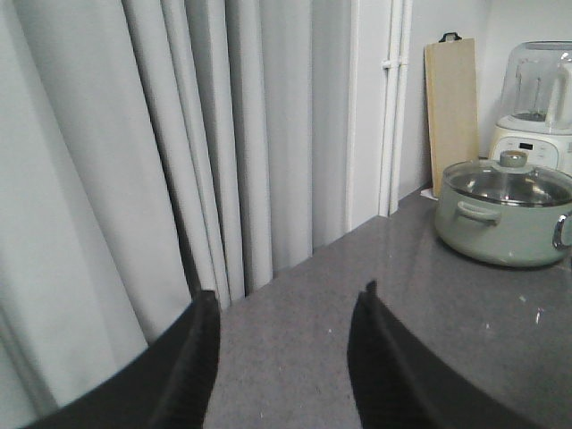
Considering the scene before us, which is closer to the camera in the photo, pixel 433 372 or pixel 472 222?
pixel 433 372

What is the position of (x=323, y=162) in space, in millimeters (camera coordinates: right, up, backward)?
(74, 68, -868)

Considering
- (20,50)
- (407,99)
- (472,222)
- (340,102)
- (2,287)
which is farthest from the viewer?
(407,99)

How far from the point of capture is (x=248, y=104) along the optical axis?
2.236 feet

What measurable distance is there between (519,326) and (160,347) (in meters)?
0.703

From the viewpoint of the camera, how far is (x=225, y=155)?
0.676m

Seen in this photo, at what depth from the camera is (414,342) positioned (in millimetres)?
88

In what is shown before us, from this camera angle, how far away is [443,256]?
2.781 feet

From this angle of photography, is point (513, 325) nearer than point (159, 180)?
No

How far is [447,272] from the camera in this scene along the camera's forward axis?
0.798 metres

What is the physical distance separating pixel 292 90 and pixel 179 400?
2.328 ft

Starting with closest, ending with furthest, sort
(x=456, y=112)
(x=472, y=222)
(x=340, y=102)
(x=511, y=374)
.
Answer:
1. (x=511, y=374)
2. (x=472, y=222)
3. (x=340, y=102)
4. (x=456, y=112)

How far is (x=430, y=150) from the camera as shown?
45.59 inches

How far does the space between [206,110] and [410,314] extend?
44.1cm

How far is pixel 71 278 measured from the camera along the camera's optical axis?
50.3 cm

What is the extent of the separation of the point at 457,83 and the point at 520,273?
1.811 ft

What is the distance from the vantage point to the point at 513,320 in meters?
0.672

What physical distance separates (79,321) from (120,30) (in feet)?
1.123

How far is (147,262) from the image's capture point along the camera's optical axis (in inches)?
24.83

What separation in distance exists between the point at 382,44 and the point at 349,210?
348mm

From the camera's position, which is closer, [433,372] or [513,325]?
[433,372]

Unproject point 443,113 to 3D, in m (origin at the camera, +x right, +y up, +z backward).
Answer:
(0.387, 0.206, -1.092)

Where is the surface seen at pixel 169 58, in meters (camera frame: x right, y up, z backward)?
(-0.146, 0.173, -0.553)
